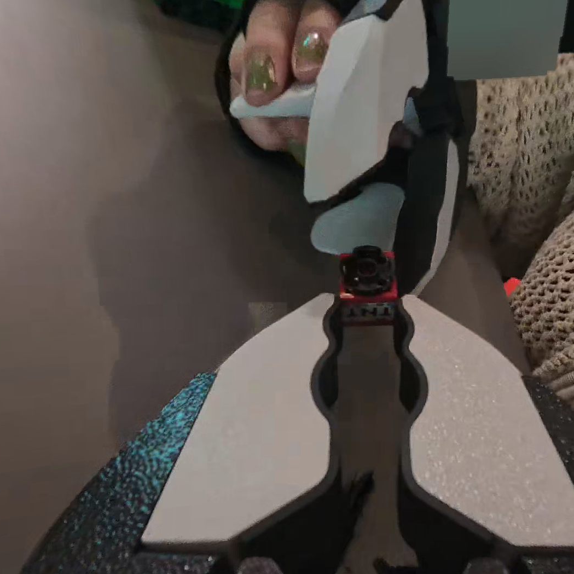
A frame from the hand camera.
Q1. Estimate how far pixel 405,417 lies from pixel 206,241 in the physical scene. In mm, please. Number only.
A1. 114

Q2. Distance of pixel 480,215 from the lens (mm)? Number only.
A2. 378

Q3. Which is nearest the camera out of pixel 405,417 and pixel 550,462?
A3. pixel 550,462

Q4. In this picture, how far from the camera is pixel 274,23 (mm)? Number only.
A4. 165

